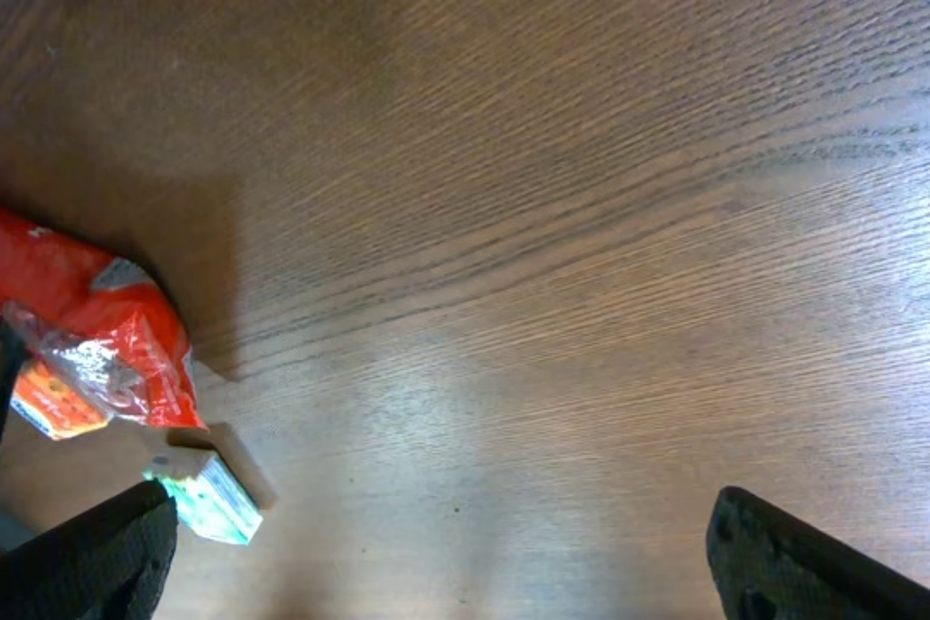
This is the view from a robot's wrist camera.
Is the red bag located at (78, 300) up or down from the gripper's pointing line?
Down.
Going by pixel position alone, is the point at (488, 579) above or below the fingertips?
Below.
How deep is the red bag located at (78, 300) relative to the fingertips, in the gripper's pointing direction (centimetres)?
About 16.4cm.
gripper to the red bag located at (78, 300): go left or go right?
Left.
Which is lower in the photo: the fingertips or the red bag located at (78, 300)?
The fingertips.
